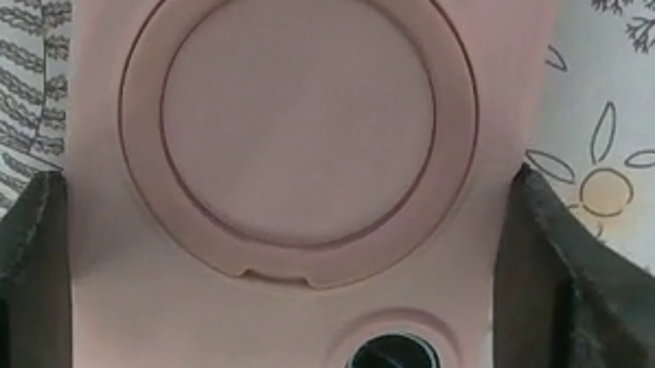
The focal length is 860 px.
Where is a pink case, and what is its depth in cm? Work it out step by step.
Location: (301, 110)
Edge pixels: (78, 26), (540, 89)
Size in pixels = √((540 − 78)² + (89 − 26)²) = 466 px
Real size ≈ 7.0 cm
Distance from the camera = focal length × real size / size in pixels = 860 × 7.0 / 466 = 12.9 cm
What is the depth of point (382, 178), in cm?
12.8
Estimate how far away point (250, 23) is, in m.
0.123
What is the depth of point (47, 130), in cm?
15.2
